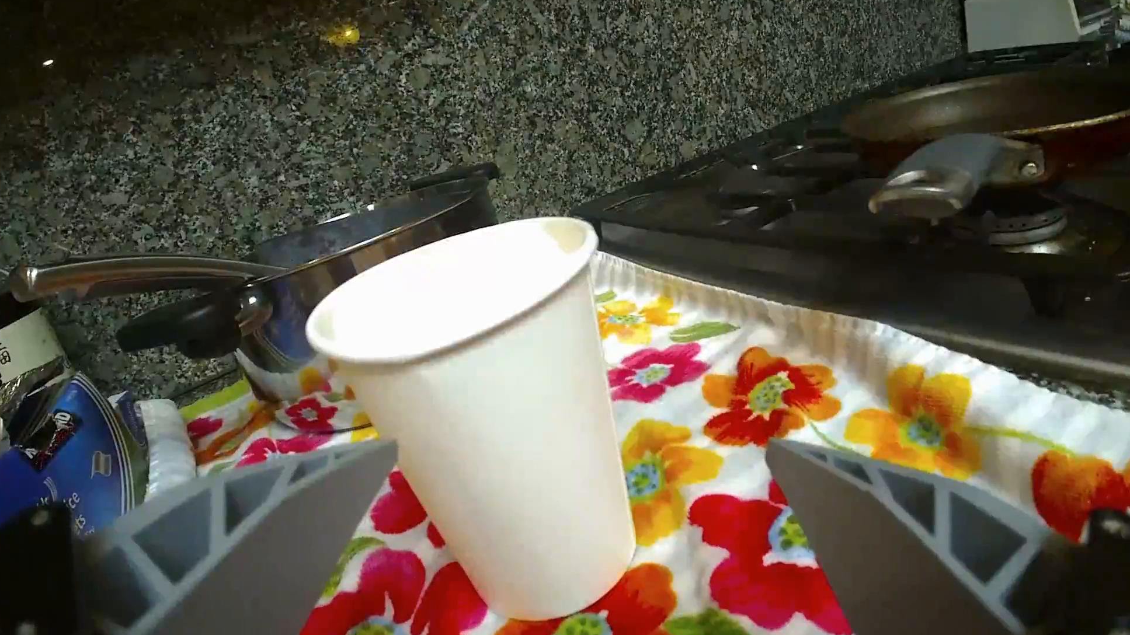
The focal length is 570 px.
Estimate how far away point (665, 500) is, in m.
0.204
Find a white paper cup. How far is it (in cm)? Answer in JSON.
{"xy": [463, 342], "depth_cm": 12.1}
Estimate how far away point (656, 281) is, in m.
0.379
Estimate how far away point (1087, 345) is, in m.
0.199
